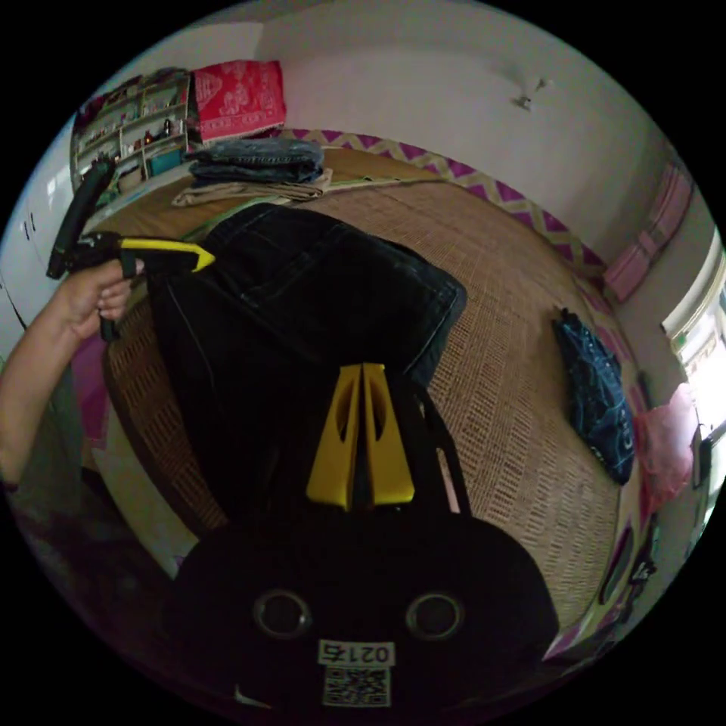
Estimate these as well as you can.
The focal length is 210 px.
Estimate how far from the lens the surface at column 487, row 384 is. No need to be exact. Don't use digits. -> two hundred forty-eight millimetres
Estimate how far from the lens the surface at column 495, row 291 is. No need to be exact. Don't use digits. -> three hundred eighty-two millimetres
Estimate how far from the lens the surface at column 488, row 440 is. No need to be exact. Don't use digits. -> two hundred nine millimetres
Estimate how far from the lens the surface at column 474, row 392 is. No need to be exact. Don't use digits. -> two hundred thirty-seven millimetres
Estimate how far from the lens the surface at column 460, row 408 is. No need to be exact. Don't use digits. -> two hundred twenty-three millimetres
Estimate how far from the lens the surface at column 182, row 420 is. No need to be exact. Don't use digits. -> one hundred fifty-three millimetres
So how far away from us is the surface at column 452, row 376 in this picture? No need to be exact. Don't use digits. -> two hundred forty-two millimetres
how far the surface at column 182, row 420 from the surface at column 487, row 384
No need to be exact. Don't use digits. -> three hundred forty-one millimetres
